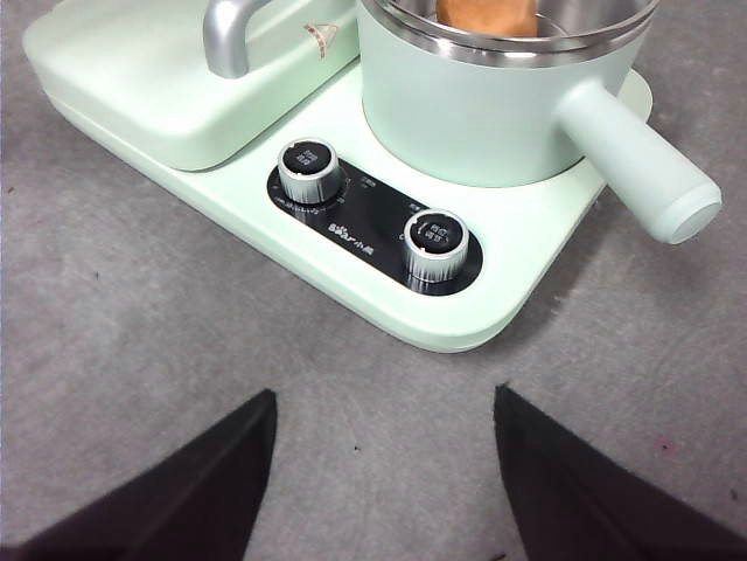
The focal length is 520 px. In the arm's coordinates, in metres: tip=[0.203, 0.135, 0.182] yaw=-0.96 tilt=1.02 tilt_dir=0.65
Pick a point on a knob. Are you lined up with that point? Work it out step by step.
Knob: pixel (307, 163)
Where the gripper would land, going straight down: (400, 548)
Offset right in the image ≈ -0.047 m
Offset up in the image ≈ 0.173 m
Image right, in the arm's axes = (cos(yaw), sin(yaw)) = (cos(-0.96), sin(-0.96)) = (0.574, -0.819)
Image up, in the arm's axes = (-sin(yaw), cos(yaw)) = (0.819, 0.574)
Move = offset right · image right + offset up · image up = -0.047 · (0.574, -0.819) + 0.173 · (0.819, 0.574) = (0.115, 0.138) m
Target = tip + move = (0.203, 0.135) + (0.115, 0.138) = (0.318, 0.273) m
Length of the move = √(0.115² + 0.138²) = 0.180 m
Lined up (within 0.02 m)? 0.180 ≥ 0.02, so no
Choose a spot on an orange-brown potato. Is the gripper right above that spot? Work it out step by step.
Orange-brown potato: pixel (511, 18)
Where the gripper would land, going straight down: (400, 548)
Offset right in the image ≈ 0.060 m
Offset up in the image ≈ 0.212 m
Image right, in the arm's axes = (cos(yaw), sin(yaw)) = (cos(-0.96), sin(-0.96)) = (0.574, -0.819)
Image up, in the arm's axes = (-sin(yaw), cos(yaw)) = (0.819, 0.574)
Move = offset right · image right + offset up · image up = 0.060 · (0.574, -0.819) + 0.212 · (0.819, 0.574) = (0.208, 0.073) m
Target = tip + move = (0.203, 0.135) + (0.208, 0.073) = (0.411, 0.208) m
Length of the move = √(0.208² + 0.073²) = 0.220 m
Lined up (within 0.02 m)? 0.220 ≥ 0.02, so no
